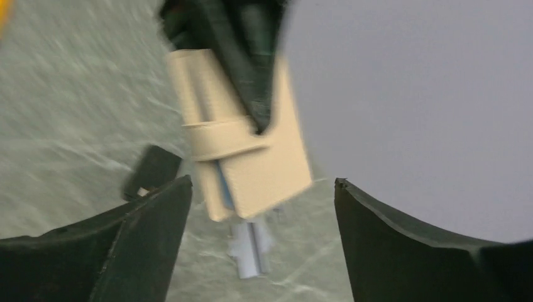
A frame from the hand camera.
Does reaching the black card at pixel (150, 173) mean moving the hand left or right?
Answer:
Left
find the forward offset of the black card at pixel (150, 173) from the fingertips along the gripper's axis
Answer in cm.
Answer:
14.0 cm
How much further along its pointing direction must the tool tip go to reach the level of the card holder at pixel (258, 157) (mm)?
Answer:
24 mm
